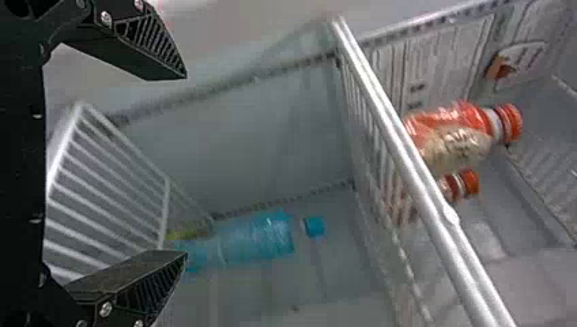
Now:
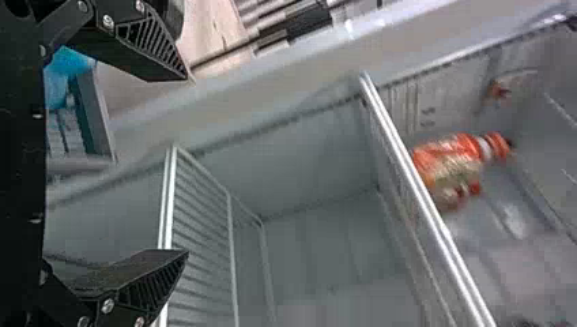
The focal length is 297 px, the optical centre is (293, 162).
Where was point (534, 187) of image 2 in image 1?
[533, 192]
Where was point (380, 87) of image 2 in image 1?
[359, 43]
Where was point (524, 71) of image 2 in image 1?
[532, 43]
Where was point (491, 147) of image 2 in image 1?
[502, 121]
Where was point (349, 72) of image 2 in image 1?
[320, 16]
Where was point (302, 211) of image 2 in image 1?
[264, 212]
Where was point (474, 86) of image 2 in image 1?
[473, 58]
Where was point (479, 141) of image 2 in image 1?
[487, 112]
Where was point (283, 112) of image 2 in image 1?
[233, 68]
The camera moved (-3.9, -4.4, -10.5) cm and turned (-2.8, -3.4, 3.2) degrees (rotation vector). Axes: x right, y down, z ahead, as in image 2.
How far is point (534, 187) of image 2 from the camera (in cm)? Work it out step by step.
Same point in image 1: (533, 192)
Lens distortion: small
Without the rotation = (533, 192) rotated by (2.8, 3.4, -3.2) degrees = (564, 164)
Shift in x = 564 - 534 = 30 px
Pixels from centre = 564 - 293 = 271 px
Depth = (focal length * move right - pixels from centre * move ahead) / shift = (297 * (-3.9) - 271 * (-10.5)) / 30 = (-1158.3 - (-2845.5)) / 30 = 1687.2 / 30 = 56.2 cm
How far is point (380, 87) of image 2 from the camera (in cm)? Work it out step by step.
Same point in image 1: (359, 43)
Lens distortion: small
Without the rotation = (359, 43) rotated by (2.8, 3.4, -3.2) degrees = (372, 20)
Shift in y = 20 - 87 = -67 px
Pixels from centre = 20 - 162 = -142 px
Depth = (focal length * move down - pixels from centre * move ahead) / shift = (297 * (-4.4) - (-142) * (-10.5)) / (-67) = (-1306.8 - 1491) / (-67) = -2797.8 / (-67) = 41.8 cm
